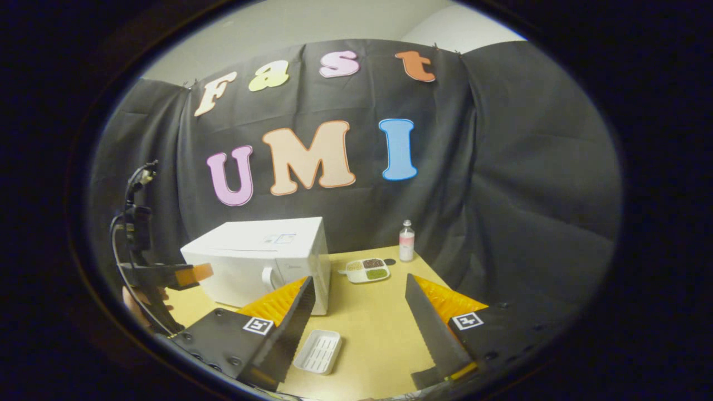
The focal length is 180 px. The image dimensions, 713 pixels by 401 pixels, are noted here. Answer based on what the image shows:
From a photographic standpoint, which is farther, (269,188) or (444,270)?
(444,270)

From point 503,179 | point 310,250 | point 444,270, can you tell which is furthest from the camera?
point 444,270

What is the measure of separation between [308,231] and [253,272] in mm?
207

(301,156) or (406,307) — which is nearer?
(406,307)

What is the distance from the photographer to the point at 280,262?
0.346 m

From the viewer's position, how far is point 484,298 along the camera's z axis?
2.173 feet

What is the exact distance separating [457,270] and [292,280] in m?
0.920

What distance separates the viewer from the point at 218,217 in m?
0.718

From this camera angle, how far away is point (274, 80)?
1.887 feet

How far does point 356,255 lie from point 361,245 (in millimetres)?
60

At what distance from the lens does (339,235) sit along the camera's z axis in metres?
0.782

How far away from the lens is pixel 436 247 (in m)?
0.861

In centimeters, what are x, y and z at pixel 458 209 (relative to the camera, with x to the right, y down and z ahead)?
(53.2, 2.3, 80.9)

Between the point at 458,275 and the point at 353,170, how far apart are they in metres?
0.902

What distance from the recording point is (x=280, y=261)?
346 millimetres

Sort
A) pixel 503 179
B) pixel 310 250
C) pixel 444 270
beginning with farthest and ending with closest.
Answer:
pixel 444 270 > pixel 503 179 > pixel 310 250

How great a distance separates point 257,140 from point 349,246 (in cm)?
69.2

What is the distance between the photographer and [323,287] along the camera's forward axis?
1.493ft

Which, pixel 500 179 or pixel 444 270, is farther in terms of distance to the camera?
pixel 444 270

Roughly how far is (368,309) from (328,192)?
1.715ft

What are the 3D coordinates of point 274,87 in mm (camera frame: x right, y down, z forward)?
(-383, -629, 587)

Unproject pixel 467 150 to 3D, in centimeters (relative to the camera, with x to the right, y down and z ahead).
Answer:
(54.6, -30.6, 70.4)

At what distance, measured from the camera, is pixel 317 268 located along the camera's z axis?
1.368 ft
